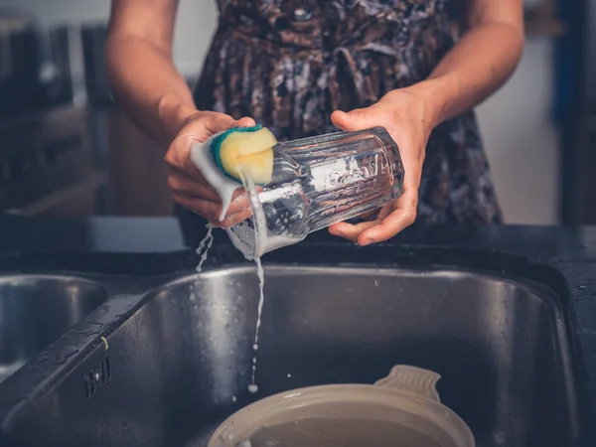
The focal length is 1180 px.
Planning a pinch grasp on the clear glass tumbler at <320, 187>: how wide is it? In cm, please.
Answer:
7.5cm.
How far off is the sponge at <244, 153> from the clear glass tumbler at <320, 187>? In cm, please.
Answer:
11.8cm.
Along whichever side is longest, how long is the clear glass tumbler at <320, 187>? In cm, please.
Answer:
15.3cm.
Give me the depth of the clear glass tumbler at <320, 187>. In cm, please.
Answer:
95.4cm.
